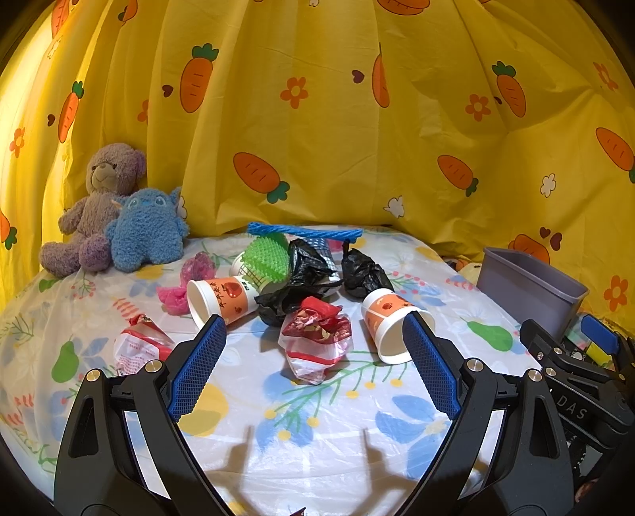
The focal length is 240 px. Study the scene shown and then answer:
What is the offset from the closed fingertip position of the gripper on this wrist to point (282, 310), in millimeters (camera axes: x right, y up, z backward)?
(-32, -23, -108)

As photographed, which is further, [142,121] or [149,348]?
[142,121]

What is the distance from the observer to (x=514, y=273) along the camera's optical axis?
0.30 meters

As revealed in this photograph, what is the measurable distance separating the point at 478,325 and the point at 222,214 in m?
0.54

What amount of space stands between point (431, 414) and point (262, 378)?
17.7cm

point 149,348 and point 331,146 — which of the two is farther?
point 331,146

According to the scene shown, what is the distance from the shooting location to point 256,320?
0.31 metres

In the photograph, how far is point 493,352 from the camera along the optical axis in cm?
24.1

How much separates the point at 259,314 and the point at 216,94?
41.9cm

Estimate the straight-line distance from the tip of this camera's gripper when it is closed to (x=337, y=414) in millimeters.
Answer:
128

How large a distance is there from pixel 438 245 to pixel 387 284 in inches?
16.79

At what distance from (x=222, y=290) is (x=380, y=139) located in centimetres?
43.0

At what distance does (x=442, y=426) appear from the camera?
0.533 feet

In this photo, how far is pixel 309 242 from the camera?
361mm

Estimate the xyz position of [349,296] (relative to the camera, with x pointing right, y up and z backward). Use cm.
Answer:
(5.4, -6.7, -37.3)

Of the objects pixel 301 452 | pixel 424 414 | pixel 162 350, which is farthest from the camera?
pixel 162 350

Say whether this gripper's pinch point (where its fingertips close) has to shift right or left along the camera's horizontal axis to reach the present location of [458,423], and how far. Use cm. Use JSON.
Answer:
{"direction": "right", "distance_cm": 4.0}

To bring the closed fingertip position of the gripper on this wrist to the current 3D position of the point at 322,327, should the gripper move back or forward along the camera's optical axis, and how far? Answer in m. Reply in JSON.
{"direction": "forward", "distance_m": 0.086}

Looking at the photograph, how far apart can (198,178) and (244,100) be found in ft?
0.72

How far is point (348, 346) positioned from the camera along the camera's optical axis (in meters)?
0.23

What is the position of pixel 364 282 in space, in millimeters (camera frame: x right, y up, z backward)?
(73, -43, -343)

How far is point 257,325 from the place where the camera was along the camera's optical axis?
303 mm

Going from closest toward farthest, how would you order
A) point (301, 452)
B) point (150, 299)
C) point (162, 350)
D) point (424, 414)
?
point (301, 452) < point (424, 414) < point (162, 350) < point (150, 299)

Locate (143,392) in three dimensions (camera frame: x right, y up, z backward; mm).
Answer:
(-55, -45, -54)

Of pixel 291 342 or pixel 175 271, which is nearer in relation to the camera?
pixel 291 342

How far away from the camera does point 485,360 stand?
0.23 m

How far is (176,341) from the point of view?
254 millimetres
